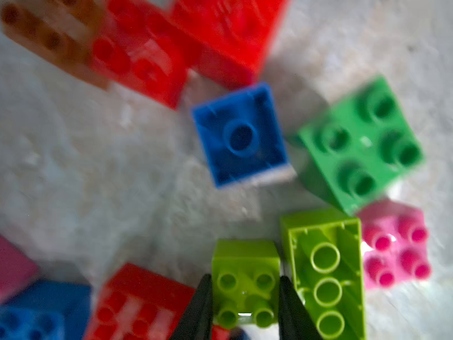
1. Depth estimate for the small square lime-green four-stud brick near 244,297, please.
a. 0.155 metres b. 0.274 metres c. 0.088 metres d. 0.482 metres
c
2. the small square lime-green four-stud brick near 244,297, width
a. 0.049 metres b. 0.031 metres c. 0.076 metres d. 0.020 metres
b
